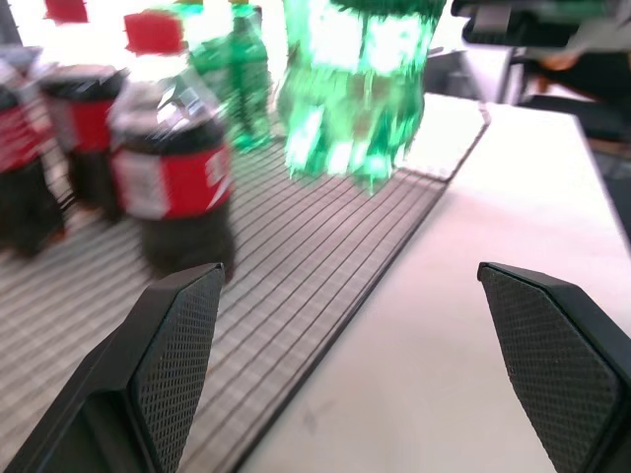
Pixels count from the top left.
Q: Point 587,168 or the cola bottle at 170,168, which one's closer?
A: the cola bottle at 170,168
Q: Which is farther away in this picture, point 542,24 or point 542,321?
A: point 542,24
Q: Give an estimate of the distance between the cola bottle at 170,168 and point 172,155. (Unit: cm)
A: 0.6 centimeters
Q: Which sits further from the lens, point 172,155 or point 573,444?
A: point 172,155
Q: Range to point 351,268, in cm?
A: 27.5 centimeters
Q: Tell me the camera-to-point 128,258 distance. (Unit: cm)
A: 27.1 centimeters
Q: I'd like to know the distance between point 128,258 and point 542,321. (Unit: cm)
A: 26.2 centimeters
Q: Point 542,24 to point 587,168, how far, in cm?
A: 37.8 centimeters
